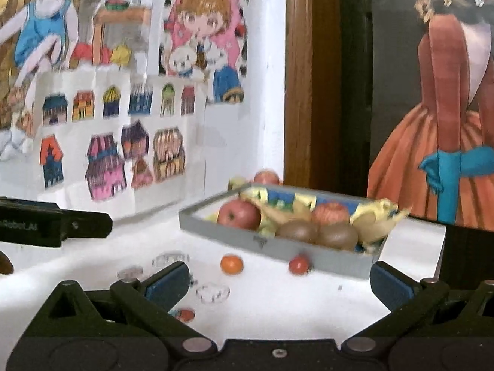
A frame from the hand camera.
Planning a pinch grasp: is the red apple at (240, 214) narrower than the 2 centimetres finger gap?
no
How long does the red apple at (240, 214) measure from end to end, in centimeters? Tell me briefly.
I make the red apple at (240, 214) about 7.0 centimetres.
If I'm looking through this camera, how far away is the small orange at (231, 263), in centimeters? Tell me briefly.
It's about 36.9 centimetres away.
